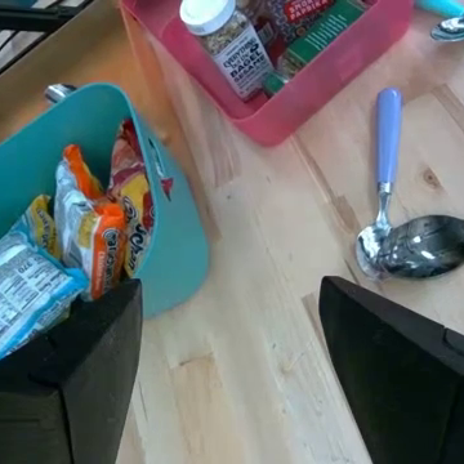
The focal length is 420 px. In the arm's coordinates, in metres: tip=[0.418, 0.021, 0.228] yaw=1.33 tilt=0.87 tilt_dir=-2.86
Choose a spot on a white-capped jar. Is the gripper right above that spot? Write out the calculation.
White-capped jar: at (223, 47)
Going straight down, the gripper lands at: (383, 358)
Error right in the image ≈ -0.075 m
Error up in the image ≈ 0.243 m
Image right, in the arm's axes = (cos(yaw), sin(yaw)) = (cos(1.33), sin(1.33)) = (0.238, 0.971)
Image up, in the arm's axes = (-sin(yaw), cos(yaw)) = (-0.971, 0.238)
Move = error right × image right + error up × image up = -0.075 × (0.238, 0.971) + 0.243 × (-0.971, 0.238) = (-0.254, -0.015) m
New position = tip + move = (0.418, 0.021) + (-0.254, -0.015) = (0.164, 0.006) m
Length of the move = √((-0.254)² + (-0.015)²) = 0.254 m
Lined up (within 0.02 m)? 0.254 ≥ 0.02, so no
